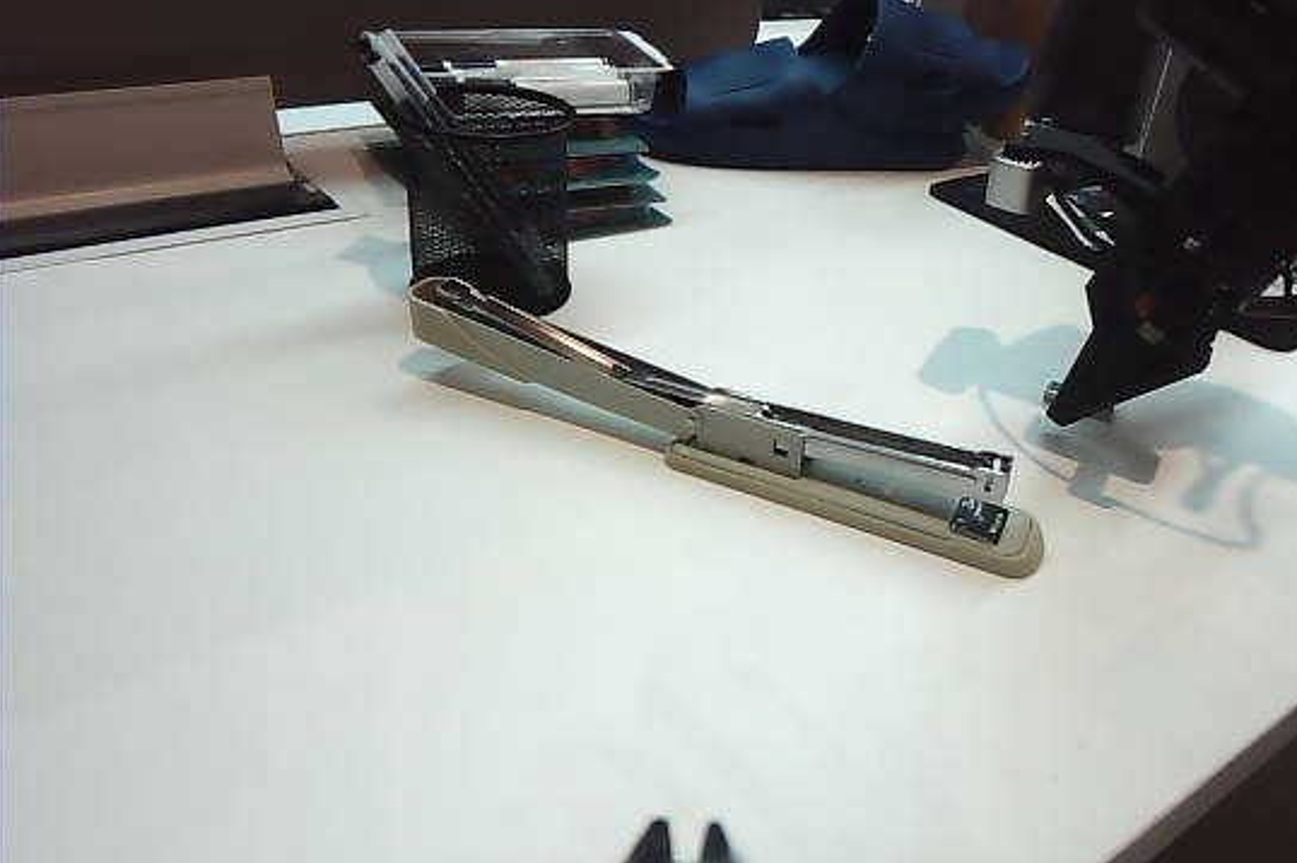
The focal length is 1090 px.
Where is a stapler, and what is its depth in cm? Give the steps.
Pixel: (926, 495)
Edge pixels: (412, 324), (1038, 527)
Size in the image = √((1038 − 412)² + (527 − 324)²) = 658 px
Physical size ≈ 28.8 cm
Distance = focal length × physical size ÷ size in the image = 1090 × 28.8 ÷ 658 = 47.7 cm
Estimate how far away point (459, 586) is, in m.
0.391
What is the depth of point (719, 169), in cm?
79.5
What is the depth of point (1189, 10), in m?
0.440
